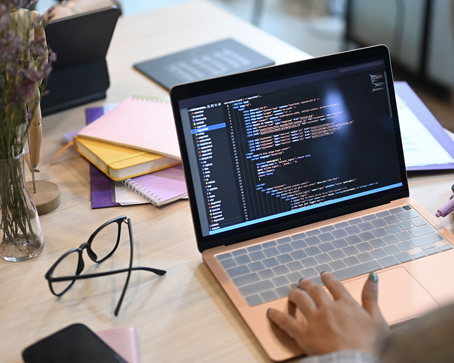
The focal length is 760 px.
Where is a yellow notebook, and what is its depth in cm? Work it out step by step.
Pixel: (120, 159)
Endpoints: (74, 148), (180, 163)
Size in the image = sqrt((180 - 74)^2 + (163 - 148)^2) = 107 px
Real size: about 16.4 cm
Distance = focal length * real size / size in the image = 760 * 16.4 / 107 = 116.5 cm
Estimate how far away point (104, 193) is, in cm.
114.5
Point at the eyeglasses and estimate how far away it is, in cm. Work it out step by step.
Pixel: (97, 255)
Endpoints: (49, 282), (131, 239)
Size in the image = sqrt((131 - 49)^2 + (282 - 239)^2) = 93 px
Real size: about 12.3 cm
Distance = focal length * real size / size in the image = 760 * 12.3 / 93 = 100.5 cm
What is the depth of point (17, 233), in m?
1.018
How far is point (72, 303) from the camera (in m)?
0.958
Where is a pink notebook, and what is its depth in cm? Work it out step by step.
Pixel: (138, 126)
Endpoints: (80, 130), (175, 130)
Size in the image = 175 - 80 = 95 px
Real size: about 15.5 cm
Distance = focal length * real size / size in the image = 760 * 15.5 / 95 = 124.0 cm
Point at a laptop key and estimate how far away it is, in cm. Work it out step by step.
Pixel: (357, 270)
Endpoints: (334, 276), (380, 264)
Size in the image = sqrt((380 - 334)^2 + (276 - 264)^2) = 48 px
Real size: about 6.0 cm
Distance = focal length * real size / size in the image = 760 * 6.0 / 48 = 95.0 cm
